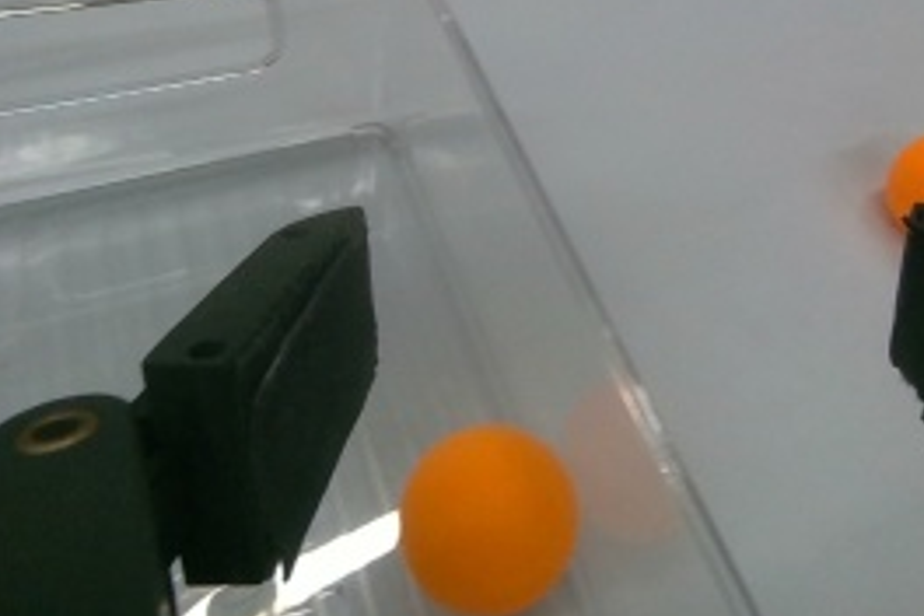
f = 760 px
1. depth of the orange ball at (491,516)
Answer in cm. A rough figure will do.
16 centimeters.
2. More than 2 centimeters wide: is that true of the orange ball at (491,516)?
Yes.
